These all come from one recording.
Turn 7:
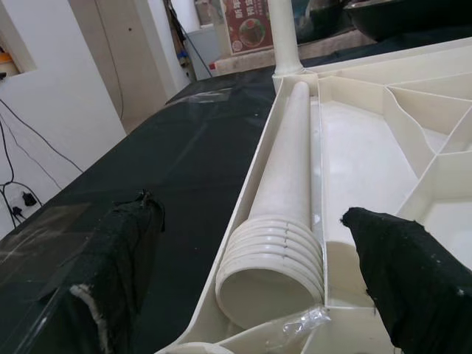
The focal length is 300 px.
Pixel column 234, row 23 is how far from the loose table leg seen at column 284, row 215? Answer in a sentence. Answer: The distance separating the loose table leg seen at column 284, row 215 and pixel column 234, row 23 is roughly 102.7 cm.
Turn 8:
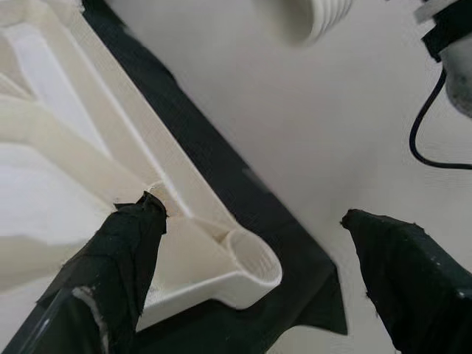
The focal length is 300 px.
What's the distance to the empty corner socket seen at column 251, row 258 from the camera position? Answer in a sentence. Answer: As far as I can tell, the empty corner socket seen at column 251, row 258 is 26.0 cm from the camera.
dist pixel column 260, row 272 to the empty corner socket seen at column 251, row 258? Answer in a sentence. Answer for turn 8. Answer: The empty corner socket seen at column 251, row 258 lies at a distance from pixel column 260, row 272 of about 1.6 cm.
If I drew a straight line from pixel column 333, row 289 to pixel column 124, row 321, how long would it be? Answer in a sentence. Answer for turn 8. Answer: The 3D distance between pixel column 333, row 289 and pixel column 124, row 321 comes to 42.4 cm.
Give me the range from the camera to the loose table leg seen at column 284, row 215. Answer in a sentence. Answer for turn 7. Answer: Relative to the camera, the loose table leg seen at column 284, row 215 sits at a depth of 14.6 cm.
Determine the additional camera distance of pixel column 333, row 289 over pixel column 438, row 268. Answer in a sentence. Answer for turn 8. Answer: The extra depth of pixel column 333, row 289 over pixel column 438, row 268 is 37.5 cm.
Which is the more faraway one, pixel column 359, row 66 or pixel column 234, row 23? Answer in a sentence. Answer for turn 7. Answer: From the camera's viewpoint, the farther of pixel column 359, row 66 and pixel column 234, row 23 is pixel column 234, row 23.
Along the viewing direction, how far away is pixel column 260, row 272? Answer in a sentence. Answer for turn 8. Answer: Pixel column 260, row 272 appears at a camera distance of 26.4 cm.
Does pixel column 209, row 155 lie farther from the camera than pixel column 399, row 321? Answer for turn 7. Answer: Yes.
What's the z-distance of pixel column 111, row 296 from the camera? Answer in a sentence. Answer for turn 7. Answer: Pixel column 111, row 296 lies at roughly 6.5 cm from the camera.
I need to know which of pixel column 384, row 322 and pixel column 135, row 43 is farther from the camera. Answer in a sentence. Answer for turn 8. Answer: Between pixel column 384, row 322 and pixel column 135, row 43, the one lying at greater depth is pixel column 135, row 43.
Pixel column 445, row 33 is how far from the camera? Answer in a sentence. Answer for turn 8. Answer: The camera depth at pixel column 445, row 33 is 21.3 cm.
